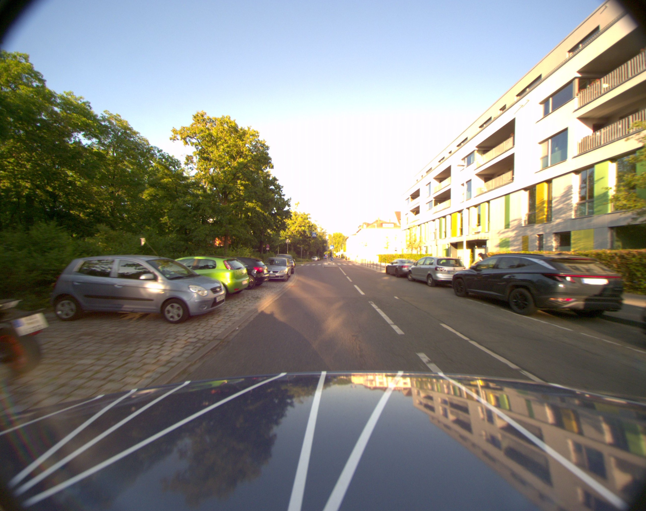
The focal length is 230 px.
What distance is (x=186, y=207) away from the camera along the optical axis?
13.3m

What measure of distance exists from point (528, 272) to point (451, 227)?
2559cm

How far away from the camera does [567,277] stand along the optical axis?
516 cm

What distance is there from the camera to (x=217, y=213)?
590 inches

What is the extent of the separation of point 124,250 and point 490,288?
13573mm

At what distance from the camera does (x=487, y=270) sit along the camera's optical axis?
733 centimetres

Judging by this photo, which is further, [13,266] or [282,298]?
[282,298]

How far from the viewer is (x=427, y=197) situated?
3498 centimetres

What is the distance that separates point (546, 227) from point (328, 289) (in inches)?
661

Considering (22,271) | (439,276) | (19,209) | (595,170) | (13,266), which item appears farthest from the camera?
(19,209)

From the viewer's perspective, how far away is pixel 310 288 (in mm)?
12185

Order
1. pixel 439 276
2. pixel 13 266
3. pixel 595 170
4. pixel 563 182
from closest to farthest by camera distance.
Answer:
pixel 13 266
pixel 439 276
pixel 595 170
pixel 563 182

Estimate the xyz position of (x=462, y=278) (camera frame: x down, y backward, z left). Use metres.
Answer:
(0.77, -8.56, -5.22)

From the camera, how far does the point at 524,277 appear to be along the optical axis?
19.2ft

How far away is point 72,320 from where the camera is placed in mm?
4937

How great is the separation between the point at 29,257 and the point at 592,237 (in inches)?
959

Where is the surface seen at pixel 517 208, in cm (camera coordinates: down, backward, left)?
(-398, -1845, -1573)

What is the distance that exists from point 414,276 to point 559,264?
827 centimetres

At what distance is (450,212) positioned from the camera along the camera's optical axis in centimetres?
2867

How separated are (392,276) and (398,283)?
4.49 m

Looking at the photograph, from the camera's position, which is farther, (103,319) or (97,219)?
(97,219)

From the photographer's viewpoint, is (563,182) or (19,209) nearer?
(563,182)

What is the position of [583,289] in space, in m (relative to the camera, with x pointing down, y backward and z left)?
(0.69, -5.06, -5.78)
